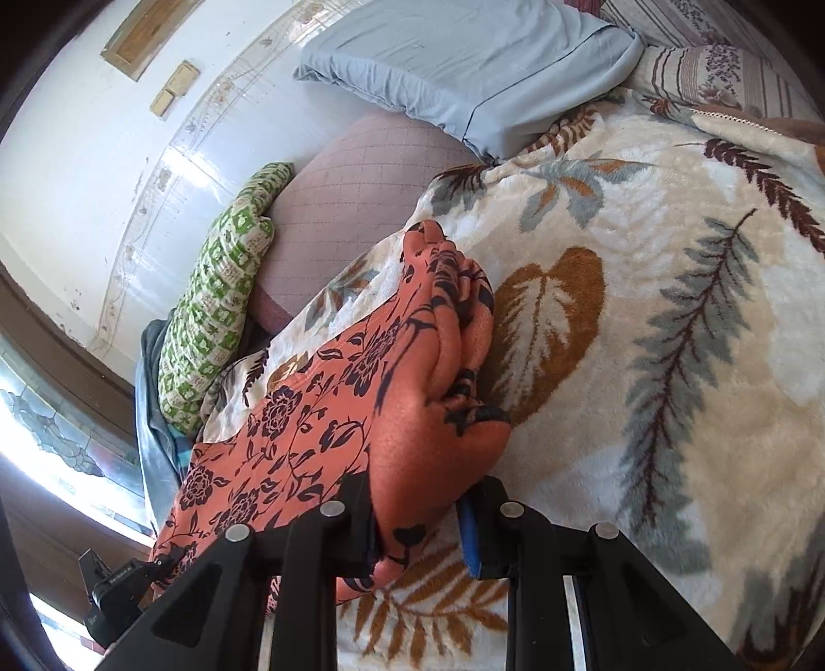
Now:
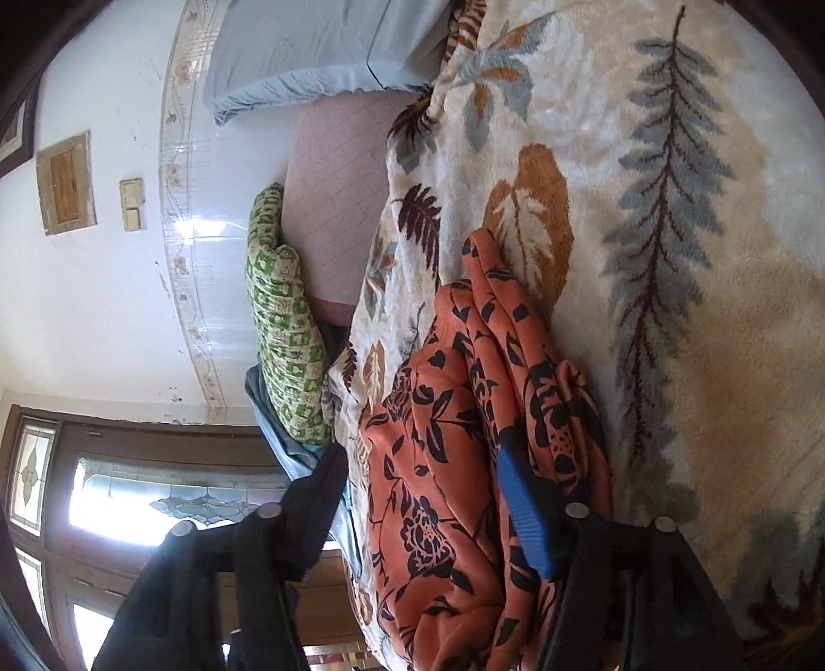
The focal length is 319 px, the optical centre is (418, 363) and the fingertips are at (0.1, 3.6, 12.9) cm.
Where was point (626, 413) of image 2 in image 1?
[634, 485]
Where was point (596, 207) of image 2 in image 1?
[629, 316]
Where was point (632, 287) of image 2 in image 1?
[654, 385]
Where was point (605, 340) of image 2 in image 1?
[616, 422]
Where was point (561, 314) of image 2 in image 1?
[564, 393]
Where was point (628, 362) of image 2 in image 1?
[642, 443]
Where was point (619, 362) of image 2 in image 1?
[631, 442]
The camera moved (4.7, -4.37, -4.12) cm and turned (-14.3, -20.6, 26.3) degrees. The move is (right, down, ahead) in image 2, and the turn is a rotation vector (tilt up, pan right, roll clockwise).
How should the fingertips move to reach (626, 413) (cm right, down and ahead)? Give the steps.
In image 1: (634, 485)
Lens distortion: too large to triangulate
Estimated depth ≈ 11.1 cm
Right of the camera ≈ 8.7 cm
Down from the camera ≈ 2.0 cm
Offset = (right, down, depth) − fingertips = (8.7, 2.0, 11.1) − (0.1, 3.6, 12.9) = (8.6, -1.6, -1.8) cm
Between the fingers? no
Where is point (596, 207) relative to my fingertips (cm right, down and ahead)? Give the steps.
In image 1: (629, 316)
Lens distortion: too large to triangulate
Estimated depth ≈ 13.5 cm
Right of the camera ≈ 9.5 cm
Down from the camera ≈ -8.3 cm
Offset = (right, down, depth) − fingertips = (9.5, -8.3, 13.5) − (0.1, 3.6, 12.9) = (9.4, -11.9, 0.6) cm
Between the fingers? no
